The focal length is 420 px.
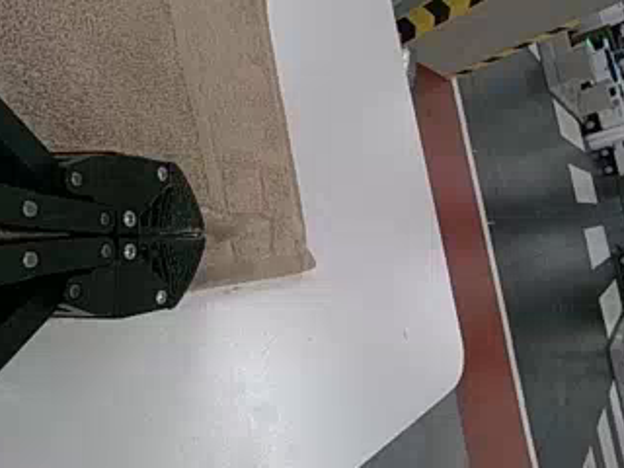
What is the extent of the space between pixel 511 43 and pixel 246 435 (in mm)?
2722

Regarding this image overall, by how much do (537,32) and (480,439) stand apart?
7.538 ft

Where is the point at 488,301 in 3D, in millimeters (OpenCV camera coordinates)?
(1150, 438, 2668)

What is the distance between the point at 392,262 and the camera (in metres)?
0.37

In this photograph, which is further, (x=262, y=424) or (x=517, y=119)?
(x=517, y=119)

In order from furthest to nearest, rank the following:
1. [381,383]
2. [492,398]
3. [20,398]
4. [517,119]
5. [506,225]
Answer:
[517,119] → [506,225] → [492,398] → [381,383] → [20,398]

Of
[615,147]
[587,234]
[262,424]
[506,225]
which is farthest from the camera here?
[615,147]

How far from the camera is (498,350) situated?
2622 mm

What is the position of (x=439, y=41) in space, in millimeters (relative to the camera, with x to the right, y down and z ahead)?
(695, -1042, 2233)

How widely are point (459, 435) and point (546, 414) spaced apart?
5.109 feet

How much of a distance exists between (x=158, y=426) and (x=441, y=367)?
0.28 m

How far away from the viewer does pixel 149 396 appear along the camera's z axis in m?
0.21

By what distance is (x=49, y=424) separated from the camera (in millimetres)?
183

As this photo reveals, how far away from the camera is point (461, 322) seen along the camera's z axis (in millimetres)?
2340

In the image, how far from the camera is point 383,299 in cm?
35.2

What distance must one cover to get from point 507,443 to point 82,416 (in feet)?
9.50

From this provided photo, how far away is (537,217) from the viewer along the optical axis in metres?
3.87

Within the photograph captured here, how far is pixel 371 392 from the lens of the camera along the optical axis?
0.32m

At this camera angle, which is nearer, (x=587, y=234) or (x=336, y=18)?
(x=336, y=18)

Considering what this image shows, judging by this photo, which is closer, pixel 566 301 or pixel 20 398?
pixel 20 398

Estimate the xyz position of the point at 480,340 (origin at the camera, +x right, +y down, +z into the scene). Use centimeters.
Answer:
(101.8, 64.1, 247.3)

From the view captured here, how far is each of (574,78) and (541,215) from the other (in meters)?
2.71

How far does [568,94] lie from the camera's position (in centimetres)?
621.9
